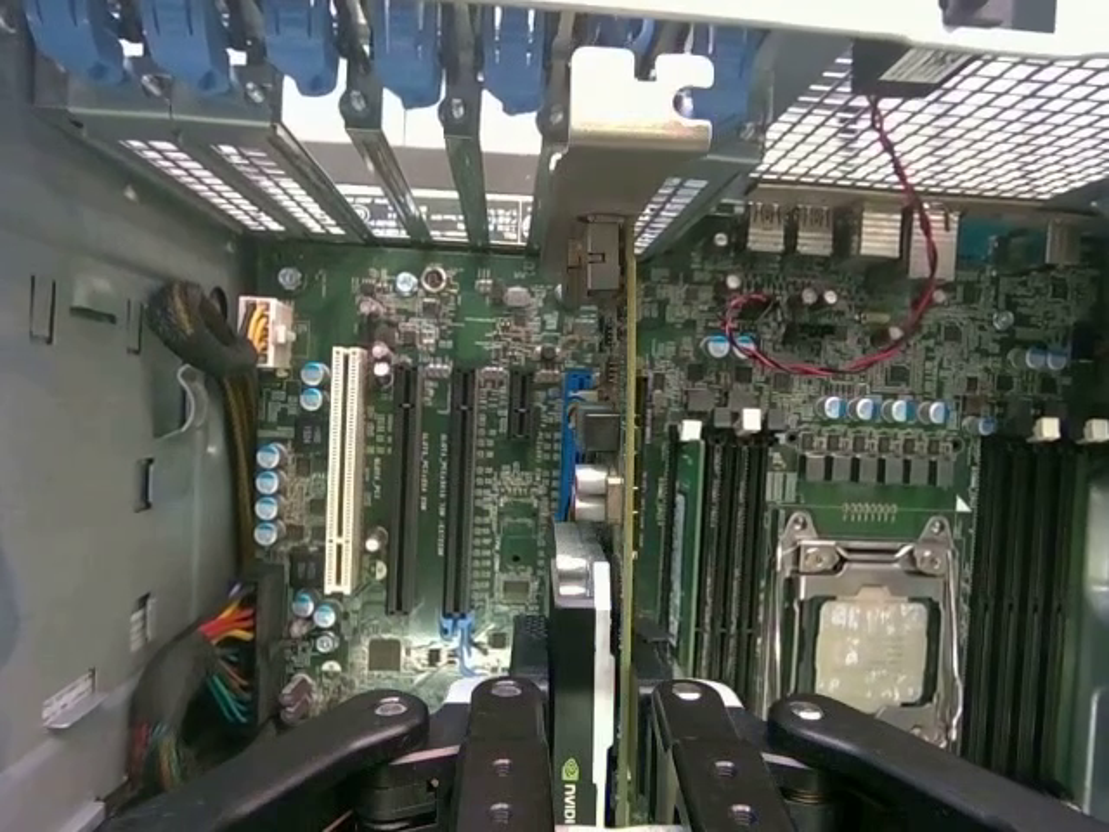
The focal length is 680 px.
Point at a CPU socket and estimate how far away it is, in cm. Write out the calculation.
Location: (869, 633)
Edge pixels: (765, 625), (957, 632)
Size in pixels = √((957 − 765)² + (632 − 625)²) = 192 px
True size ≈ 7.6 cm
Distance from the camera = focal length × true size / size in pixels = 680 × 7.6 / 192 = 26.9 cm
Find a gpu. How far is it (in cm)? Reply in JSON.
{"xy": [588, 609], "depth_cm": 12.6}
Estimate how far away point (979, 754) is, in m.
0.265
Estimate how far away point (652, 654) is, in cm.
12.7
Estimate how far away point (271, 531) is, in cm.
23.9
